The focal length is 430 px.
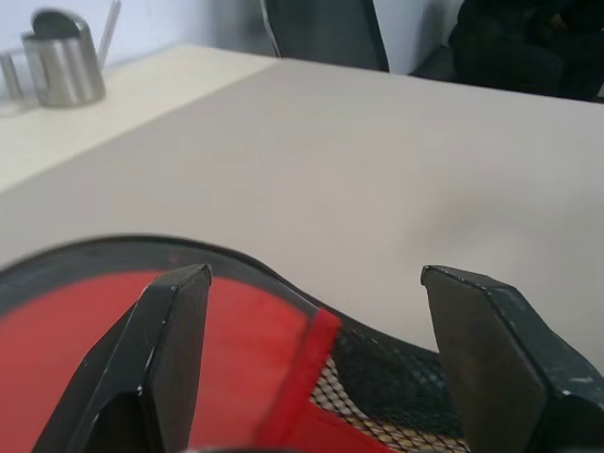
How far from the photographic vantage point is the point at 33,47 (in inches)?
17.65

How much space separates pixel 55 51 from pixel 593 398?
542mm

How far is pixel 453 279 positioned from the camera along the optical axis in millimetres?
91

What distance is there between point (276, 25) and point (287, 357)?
0.74 m

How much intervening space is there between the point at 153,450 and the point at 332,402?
107mm

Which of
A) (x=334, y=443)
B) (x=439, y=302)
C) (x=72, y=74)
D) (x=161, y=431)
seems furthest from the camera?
(x=72, y=74)

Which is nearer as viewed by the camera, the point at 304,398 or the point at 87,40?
the point at 304,398

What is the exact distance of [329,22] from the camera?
0.89 m

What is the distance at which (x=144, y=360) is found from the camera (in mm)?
61

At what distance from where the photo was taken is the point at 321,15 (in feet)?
2.86

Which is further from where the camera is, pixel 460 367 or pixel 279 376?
pixel 279 376

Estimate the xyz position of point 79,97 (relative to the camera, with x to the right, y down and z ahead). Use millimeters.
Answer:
(-259, -150, 490)

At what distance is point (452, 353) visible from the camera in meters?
0.09

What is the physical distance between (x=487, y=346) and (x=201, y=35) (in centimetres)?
79.8

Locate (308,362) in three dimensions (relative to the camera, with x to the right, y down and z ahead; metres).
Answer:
(0.002, 0.054, 0.168)

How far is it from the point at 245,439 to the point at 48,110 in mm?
490

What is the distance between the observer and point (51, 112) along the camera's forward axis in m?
0.48

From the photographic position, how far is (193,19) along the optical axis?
741 mm

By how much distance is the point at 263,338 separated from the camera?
0.577 feet

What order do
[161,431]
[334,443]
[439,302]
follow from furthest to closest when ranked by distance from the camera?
1. [334,443]
2. [439,302]
3. [161,431]

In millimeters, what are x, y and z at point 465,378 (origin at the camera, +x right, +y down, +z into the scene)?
(31, 29, 81)

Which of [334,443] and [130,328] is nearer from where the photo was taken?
[130,328]

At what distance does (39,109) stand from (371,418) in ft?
1.70
